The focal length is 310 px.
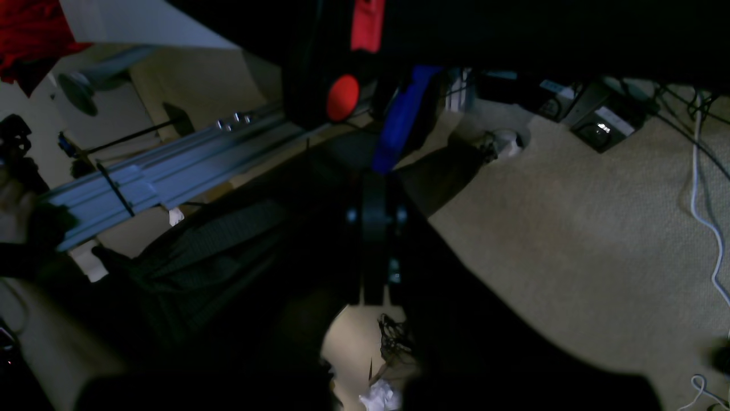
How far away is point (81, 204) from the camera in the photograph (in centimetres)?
34.1

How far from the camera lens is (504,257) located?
3.833ft

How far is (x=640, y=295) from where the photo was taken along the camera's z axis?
0.895 metres

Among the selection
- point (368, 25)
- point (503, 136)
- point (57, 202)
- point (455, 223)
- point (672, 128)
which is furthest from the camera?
point (455, 223)

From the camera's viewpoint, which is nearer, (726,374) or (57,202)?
(57,202)

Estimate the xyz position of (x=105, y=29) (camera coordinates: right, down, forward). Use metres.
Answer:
(-0.348, -0.234, 0.399)

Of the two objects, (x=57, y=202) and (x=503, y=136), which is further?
(x=503, y=136)

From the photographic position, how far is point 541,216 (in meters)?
0.981

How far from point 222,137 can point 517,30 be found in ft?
1.336

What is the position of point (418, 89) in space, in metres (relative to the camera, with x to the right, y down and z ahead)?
(0.034, -0.085, 0.221)

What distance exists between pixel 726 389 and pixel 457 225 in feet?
2.902

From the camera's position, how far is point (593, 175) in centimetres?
81.8

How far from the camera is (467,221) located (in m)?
1.192

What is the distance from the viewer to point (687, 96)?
0.626m

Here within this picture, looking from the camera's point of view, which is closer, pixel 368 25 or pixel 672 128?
pixel 368 25

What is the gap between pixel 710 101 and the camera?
1.982 feet

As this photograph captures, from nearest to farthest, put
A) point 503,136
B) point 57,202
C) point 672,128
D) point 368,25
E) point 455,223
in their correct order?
point 368,25 → point 57,202 → point 672,128 → point 503,136 → point 455,223

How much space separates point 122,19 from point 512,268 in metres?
1.243

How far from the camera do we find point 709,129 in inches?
24.53

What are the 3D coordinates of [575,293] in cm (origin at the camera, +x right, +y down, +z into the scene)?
(68.7, 28.7, 103.9)

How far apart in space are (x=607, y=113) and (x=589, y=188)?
0.263 metres

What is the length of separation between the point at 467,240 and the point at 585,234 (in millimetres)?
417

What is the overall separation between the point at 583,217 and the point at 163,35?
1033mm
